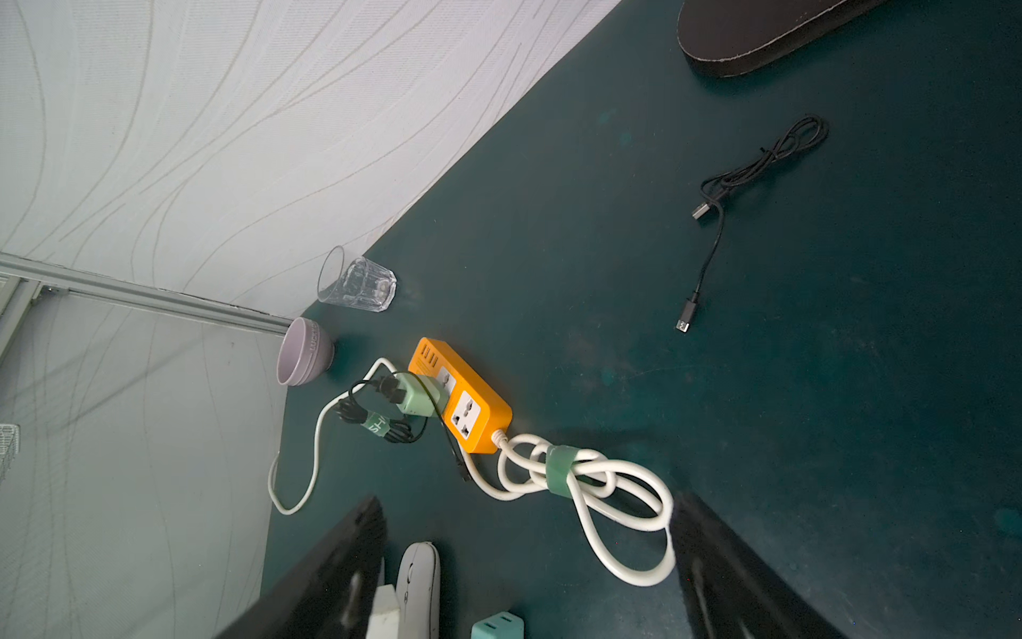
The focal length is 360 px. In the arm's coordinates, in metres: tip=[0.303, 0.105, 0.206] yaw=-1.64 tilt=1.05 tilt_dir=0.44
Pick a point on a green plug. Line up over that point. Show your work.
Green plug: pixel (418, 393)
Where the gripper would land: (720, 492)
Offset right in the image ≈ -0.238 m
Offset up in the image ≈ 0.075 m
Image right, in the arm's axes = (cos(yaw), sin(yaw)) = (cos(-1.64), sin(-1.64)) = (-0.069, -0.998)
Image up, in the arm's axes = (-sin(yaw), cos(yaw)) = (0.998, -0.069)
Move = offset right × image right + offset up × image up = -0.238 × (-0.069, -0.998) + 0.075 × (0.998, -0.069) = (0.091, 0.232) m
New position = tip + move = (0.303, 0.105) + (0.091, 0.232) = (0.394, 0.337) m
Length of the move = √(0.091² + 0.232²) = 0.249 m
Lined up already (within 0.02 m)? 0.249 ≥ 0.02, so no
